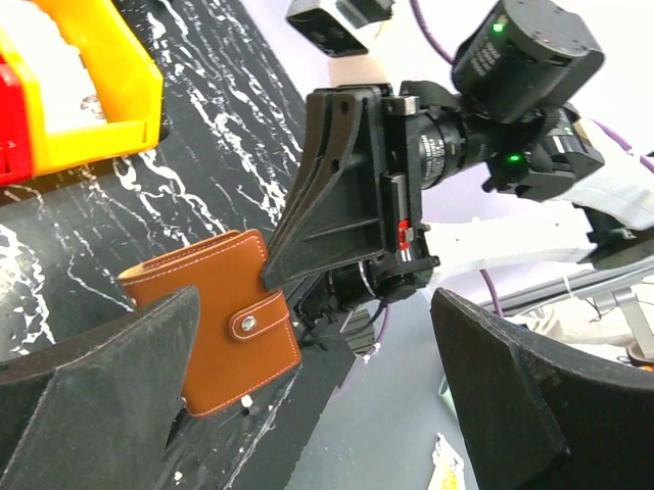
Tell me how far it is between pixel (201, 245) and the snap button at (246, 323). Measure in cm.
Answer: Looks like 5.3 centimeters.
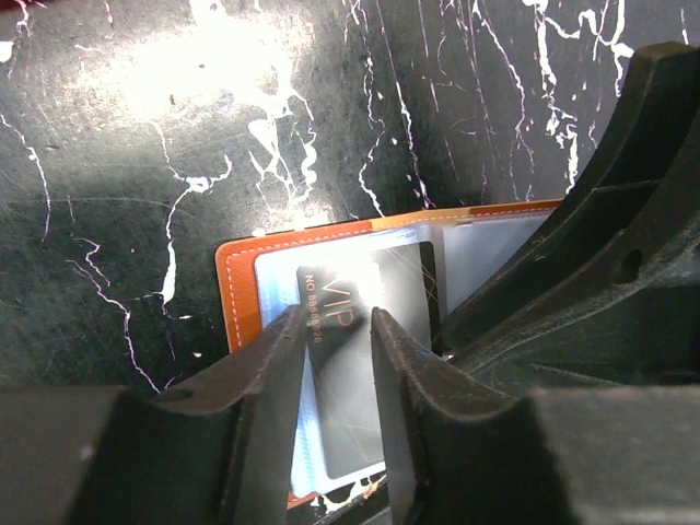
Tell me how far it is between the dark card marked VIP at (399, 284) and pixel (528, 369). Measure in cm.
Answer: Looks like 5.7 centimeters.
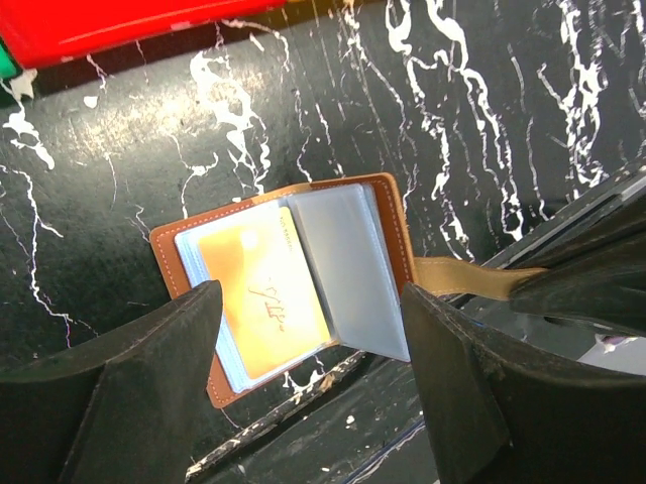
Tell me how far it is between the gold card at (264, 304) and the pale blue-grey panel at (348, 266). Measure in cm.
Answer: Looks like 5.4 centimeters.
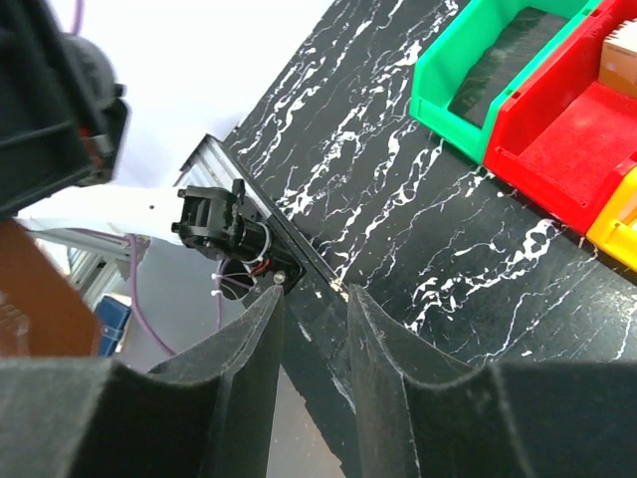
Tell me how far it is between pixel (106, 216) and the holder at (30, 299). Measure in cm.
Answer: Looks like 36.3 centimeters.
